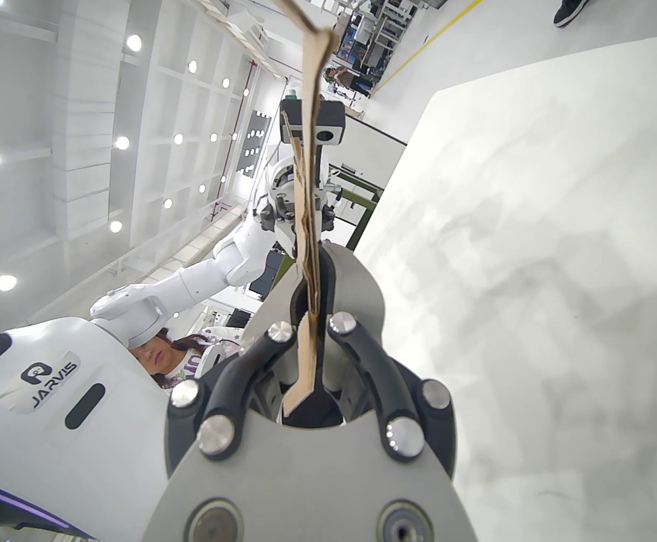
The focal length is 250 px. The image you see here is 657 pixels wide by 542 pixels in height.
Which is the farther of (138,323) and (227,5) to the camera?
(227,5)

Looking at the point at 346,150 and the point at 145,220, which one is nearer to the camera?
the point at 346,150

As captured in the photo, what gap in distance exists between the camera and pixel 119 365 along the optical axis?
1.325ft

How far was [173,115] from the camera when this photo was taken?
4.466 metres

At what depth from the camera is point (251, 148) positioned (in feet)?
20.030

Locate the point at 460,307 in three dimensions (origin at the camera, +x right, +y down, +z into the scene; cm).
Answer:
(15.1, 4.0, 28.7)

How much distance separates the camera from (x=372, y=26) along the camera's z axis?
3.653 m

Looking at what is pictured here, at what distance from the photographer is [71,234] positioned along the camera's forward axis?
12.349 ft

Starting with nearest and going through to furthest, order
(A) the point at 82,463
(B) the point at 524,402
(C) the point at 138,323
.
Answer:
(B) the point at 524,402 → (A) the point at 82,463 → (C) the point at 138,323

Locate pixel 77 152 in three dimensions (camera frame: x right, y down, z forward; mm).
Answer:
(-3873, -1814, 3478)

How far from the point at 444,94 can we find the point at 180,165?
608.7 centimetres

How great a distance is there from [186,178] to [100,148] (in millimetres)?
1782

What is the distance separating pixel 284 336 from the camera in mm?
83

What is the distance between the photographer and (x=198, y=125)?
5116mm

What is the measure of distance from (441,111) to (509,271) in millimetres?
401

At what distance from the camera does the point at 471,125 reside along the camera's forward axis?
365 millimetres

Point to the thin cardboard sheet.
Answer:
[308, 166]

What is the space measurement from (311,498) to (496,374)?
22.8cm
